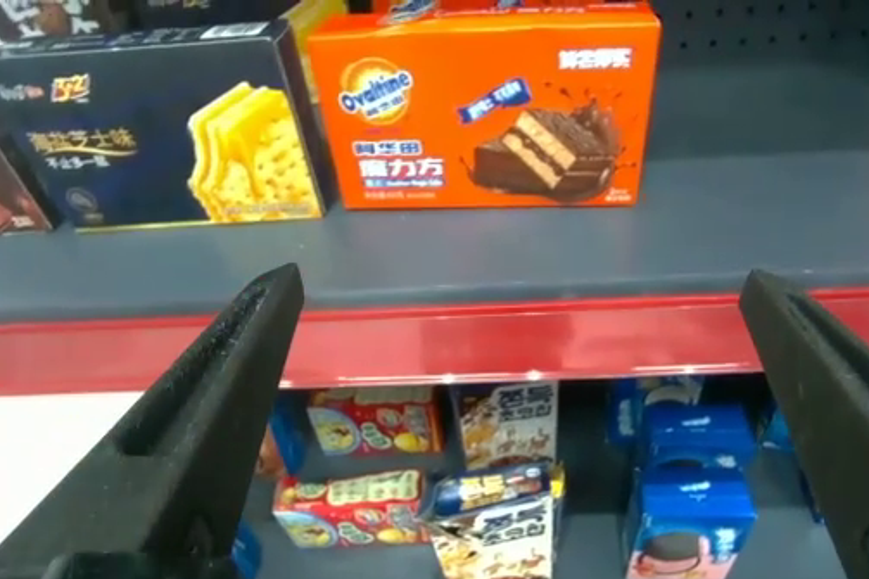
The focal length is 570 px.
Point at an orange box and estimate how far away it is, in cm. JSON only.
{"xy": [486, 102], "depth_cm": 28.7}
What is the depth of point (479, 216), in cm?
32.1
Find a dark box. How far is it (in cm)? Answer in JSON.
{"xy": [156, 120], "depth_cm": 28.8}
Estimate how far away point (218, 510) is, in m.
0.085
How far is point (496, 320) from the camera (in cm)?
26.3
